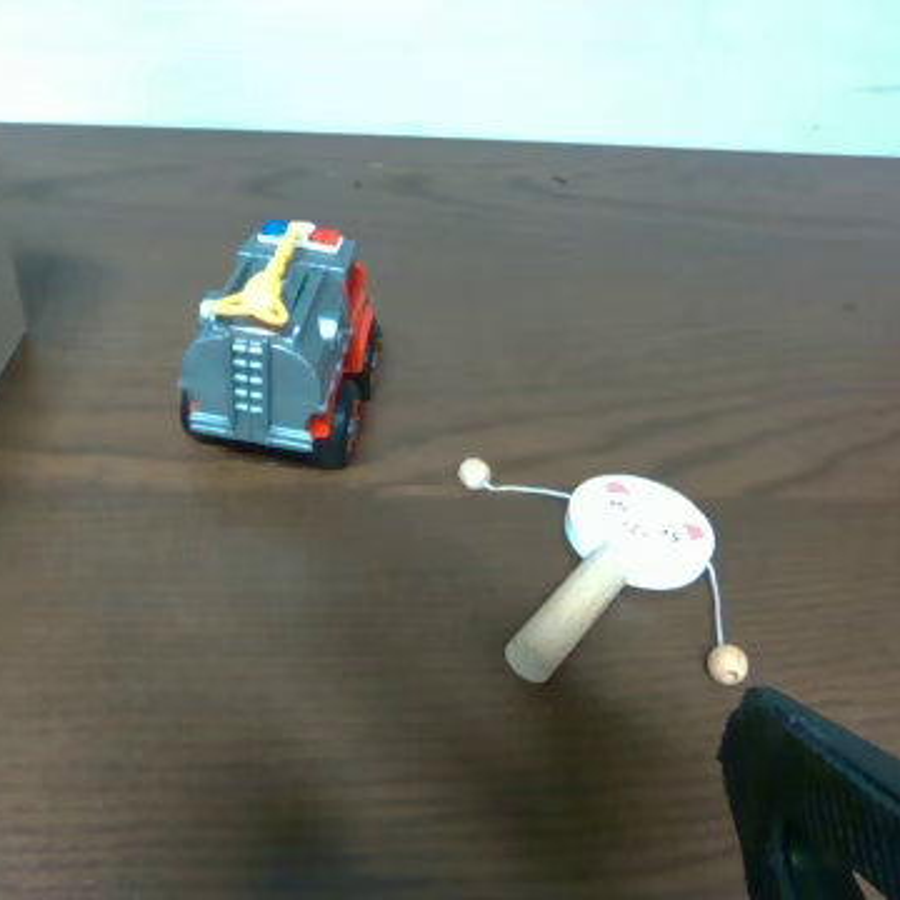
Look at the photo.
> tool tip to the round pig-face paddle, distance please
204 mm
